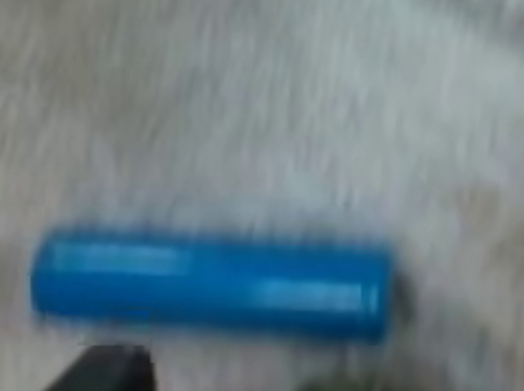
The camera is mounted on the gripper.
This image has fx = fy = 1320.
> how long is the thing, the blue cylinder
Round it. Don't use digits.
six centimetres
